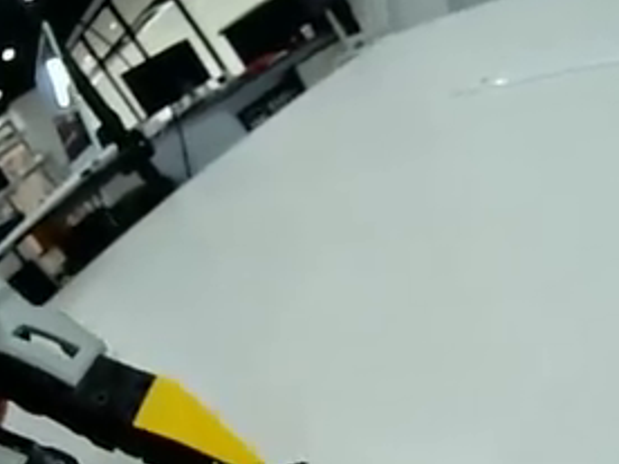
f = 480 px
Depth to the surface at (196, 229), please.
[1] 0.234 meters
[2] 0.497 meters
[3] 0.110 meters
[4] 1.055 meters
[2]
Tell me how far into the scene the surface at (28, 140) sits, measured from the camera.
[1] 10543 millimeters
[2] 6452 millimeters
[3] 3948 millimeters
[3]
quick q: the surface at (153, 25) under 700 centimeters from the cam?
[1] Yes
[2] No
[1]
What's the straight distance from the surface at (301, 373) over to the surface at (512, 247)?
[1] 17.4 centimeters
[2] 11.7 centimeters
[2]
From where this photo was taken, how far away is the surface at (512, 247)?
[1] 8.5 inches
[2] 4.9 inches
[1]
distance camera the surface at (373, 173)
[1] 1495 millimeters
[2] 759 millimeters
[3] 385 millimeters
[3]
